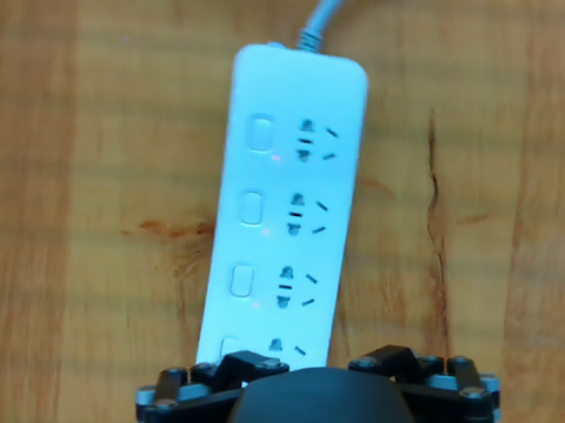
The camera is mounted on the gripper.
Tell me the distance from the camera to the spot at <37, 400>. Report lengths in inches. Number only.
Answer:
13.1
Calculate the distance from the spot at <125, 243> to the spot at <321, 222>. Report lengths in inches. Number only.
Answer:
4.8
For this image, is the spot at <472, 93> less than 30 inches away from the camera?
Answer:
yes
Along the viewing direction, how far away is the spot at <188, 304>? Report lengths in inches. Number only.
Answer:
13.1
